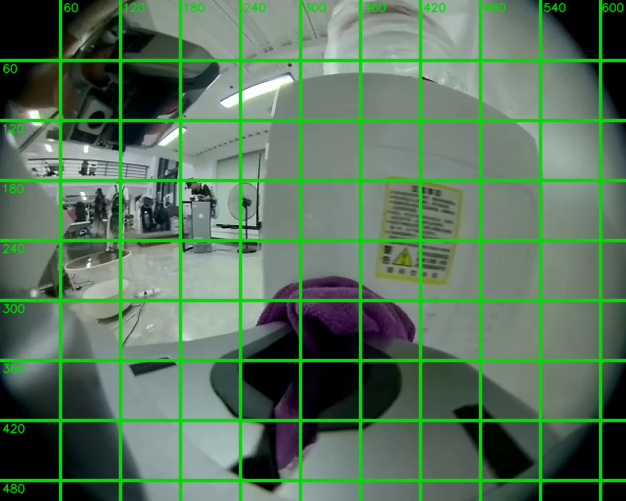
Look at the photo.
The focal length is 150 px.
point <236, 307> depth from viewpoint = 110 cm
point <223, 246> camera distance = 350 cm
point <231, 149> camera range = 362 cm
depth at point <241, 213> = 295 cm
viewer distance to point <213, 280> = 154 cm
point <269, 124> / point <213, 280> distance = 355 cm
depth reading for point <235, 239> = 405 cm
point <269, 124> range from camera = 282 cm
